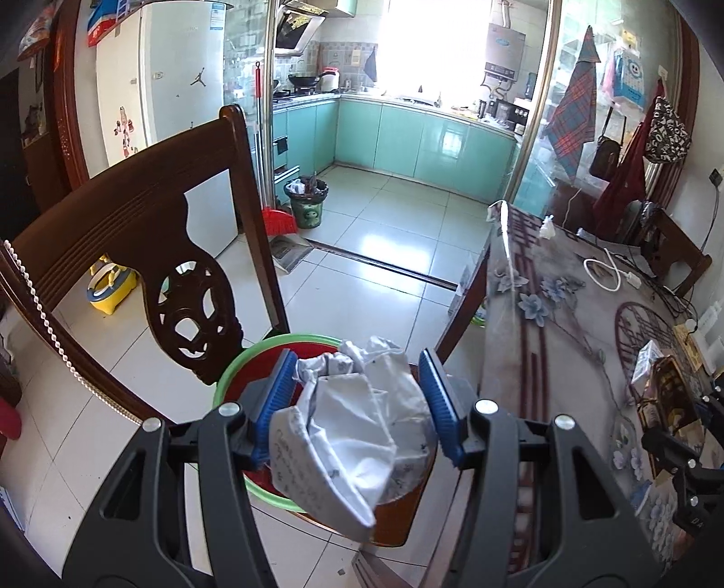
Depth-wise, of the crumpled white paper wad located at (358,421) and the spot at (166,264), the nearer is the crumpled white paper wad located at (358,421).
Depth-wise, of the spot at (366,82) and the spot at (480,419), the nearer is the spot at (480,419).
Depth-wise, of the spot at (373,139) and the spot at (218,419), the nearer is the spot at (218,419).
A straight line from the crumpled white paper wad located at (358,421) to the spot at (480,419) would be 0.04 m long.
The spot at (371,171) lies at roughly 2.66 m from the camera.
